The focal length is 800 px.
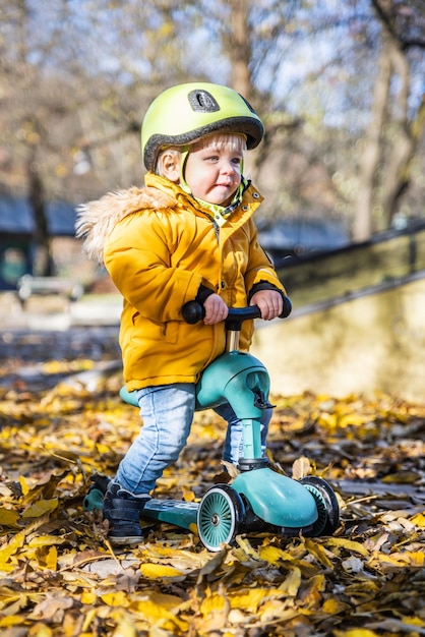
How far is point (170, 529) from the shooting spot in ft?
10.8

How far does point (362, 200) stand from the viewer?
45.9 ft

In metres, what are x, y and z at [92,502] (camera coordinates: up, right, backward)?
(-0.78, -0.51, -3.40)

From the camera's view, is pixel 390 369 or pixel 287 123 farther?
pixel 287 123

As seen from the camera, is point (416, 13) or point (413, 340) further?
point (416, 13)

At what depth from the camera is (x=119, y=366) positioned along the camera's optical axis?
847cm

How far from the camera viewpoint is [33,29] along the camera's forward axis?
1554 centimetres

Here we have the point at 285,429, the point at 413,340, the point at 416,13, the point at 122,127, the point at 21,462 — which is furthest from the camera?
the point at 122,127

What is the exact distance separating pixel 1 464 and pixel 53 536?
164cm

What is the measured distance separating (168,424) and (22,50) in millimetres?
14683

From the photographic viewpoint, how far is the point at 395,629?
85.4 inches

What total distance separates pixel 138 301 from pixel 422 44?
23.7 ft

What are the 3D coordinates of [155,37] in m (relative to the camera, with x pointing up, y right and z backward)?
(5.11, -1.04, -14.48)

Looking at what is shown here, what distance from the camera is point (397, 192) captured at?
13.0 metres

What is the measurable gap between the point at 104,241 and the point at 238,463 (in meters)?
0.99

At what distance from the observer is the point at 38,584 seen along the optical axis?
260 centimetres

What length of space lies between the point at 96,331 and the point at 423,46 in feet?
35.0

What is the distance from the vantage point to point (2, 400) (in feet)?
24.7

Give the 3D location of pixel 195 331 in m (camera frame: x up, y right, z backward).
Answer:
(-0.05, -0.06, -3.01)

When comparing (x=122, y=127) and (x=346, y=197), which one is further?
(x=346, y=197)

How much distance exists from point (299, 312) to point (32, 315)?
15774 millimetres

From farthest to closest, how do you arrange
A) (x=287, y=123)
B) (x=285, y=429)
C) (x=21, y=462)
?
(x=287, y=123), (x=285, y=429), (x=21, y=462)

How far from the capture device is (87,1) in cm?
1451
